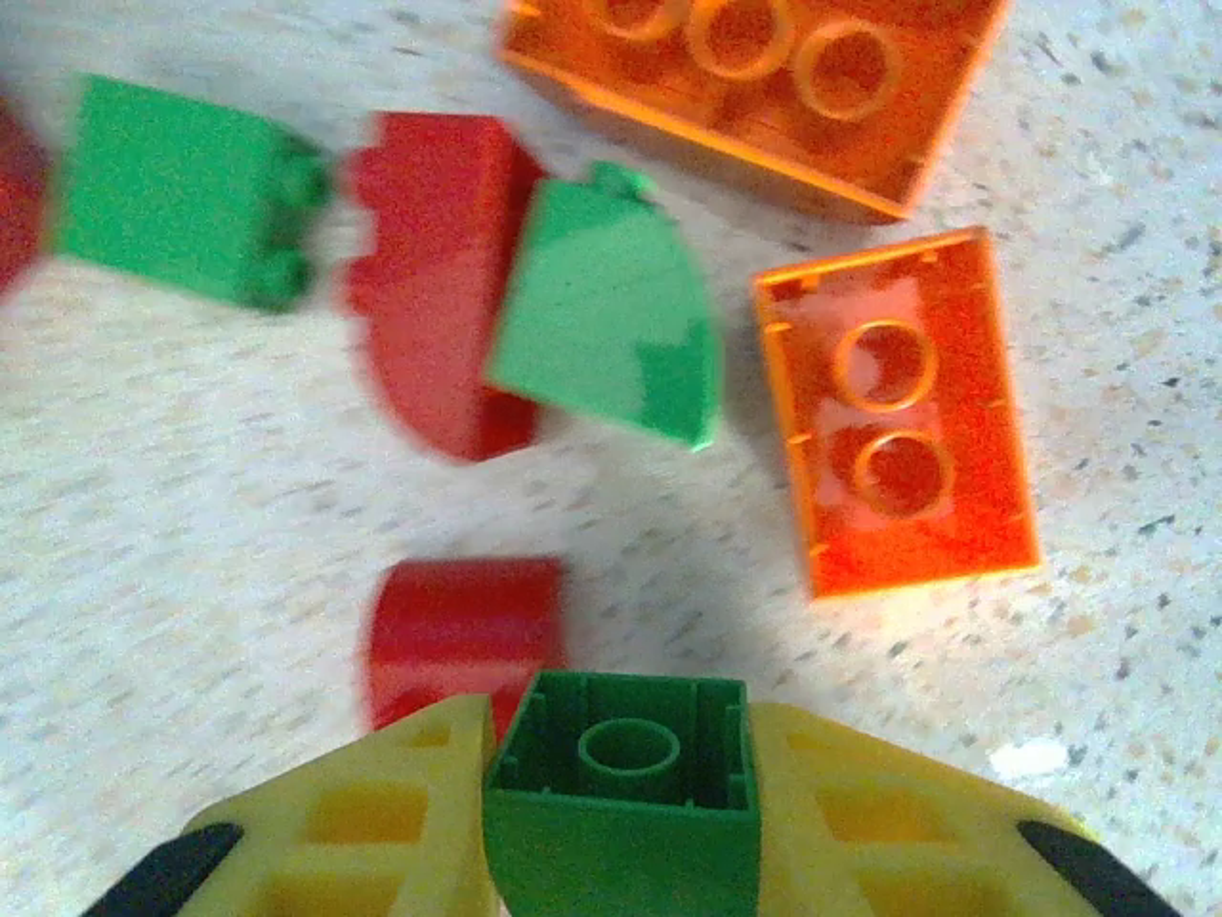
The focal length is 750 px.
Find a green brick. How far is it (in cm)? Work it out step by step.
Pixel: (184, 191)
Edge pixels: (65, 162), (308, 224)
Span in pixels = sqrt((308 - 65)^2 + (224 - 162)^2) = 251 px
True span: about 4.1 cm
Depth = focal length * true span / span in pixels = 750 * 4.1 / 251 = 12.3 cm
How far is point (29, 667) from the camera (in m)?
0.158
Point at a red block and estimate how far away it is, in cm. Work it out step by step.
Pixel: (447, 180)
Edge pixels: (436, 448), (449, 114)
Span in pixels = sqrt((449 - 436)^2 + (448 - 114)^2) = 334 px
True span: about 4.6 cm
Depth = focal length * true span / span in pixels = 750 * 4.6 / 334 = 10.3 cm
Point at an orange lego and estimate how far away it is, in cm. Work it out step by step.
Pixel: (884, 348)
Edge pixels: (869, 250), (921, 581)
Span in pixels = sqrt((921 - 869)^2 + (581 - 250)^2) = 335 px
True span: about 4.7 cm
Depth = focal length * true span / span in pixels = 750 * 4.7 / 335 = 10.5 cm
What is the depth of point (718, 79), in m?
0.104
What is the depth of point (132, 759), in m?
0.157
